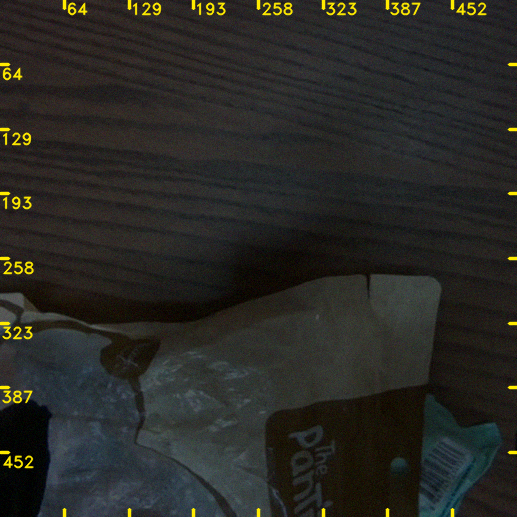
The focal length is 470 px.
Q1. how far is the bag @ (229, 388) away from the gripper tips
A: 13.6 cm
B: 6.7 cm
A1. B

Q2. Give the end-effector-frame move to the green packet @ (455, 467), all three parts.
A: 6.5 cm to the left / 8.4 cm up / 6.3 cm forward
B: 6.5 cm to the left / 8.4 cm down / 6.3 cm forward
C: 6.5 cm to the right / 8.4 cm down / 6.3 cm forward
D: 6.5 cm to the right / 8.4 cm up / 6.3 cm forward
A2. C

